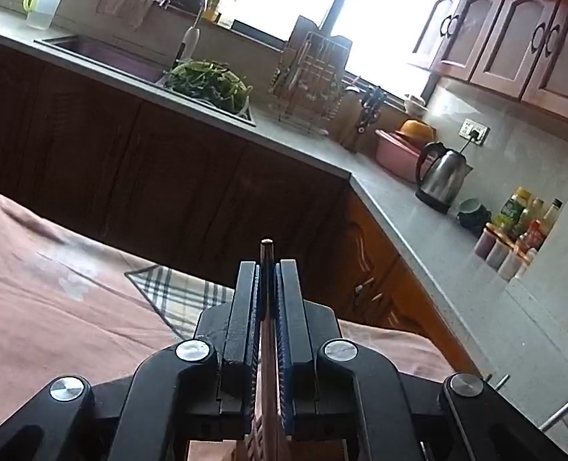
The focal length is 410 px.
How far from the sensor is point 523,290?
90.5 centimetres

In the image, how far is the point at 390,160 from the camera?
1.666 meters

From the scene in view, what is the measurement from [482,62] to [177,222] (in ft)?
3.900

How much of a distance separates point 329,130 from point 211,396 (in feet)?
5.488

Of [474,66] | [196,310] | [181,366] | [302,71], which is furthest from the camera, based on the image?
[302,71]

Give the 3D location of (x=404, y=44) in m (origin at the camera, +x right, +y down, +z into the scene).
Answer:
(0.606, -0.893, 1.808)

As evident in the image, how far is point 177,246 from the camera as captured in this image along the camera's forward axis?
1.381m

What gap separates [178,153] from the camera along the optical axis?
122.5 cm

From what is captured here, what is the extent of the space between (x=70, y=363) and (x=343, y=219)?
1041 mm

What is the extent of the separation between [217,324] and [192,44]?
5.206 feet

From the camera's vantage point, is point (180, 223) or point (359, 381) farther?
point (180, 223)

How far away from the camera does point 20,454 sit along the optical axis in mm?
51

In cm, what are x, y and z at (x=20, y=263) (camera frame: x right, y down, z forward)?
(-29.7, 4.8, 40.0)

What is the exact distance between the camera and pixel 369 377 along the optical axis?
7.4 cm

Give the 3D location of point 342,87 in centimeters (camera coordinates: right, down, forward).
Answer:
(24.2, -57.2, 157.9)

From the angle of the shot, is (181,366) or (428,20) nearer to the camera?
(181,366)

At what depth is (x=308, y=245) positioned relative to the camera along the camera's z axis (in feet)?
4.709

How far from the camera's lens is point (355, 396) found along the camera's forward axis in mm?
71

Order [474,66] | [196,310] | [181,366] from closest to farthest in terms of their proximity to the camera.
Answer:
[181,366] < [196,310] < [474,66]

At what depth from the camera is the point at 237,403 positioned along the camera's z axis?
0.074 m

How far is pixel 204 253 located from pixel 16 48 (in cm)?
93.4

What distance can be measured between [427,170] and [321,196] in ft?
1.487

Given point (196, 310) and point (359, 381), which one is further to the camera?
point (196, 310)
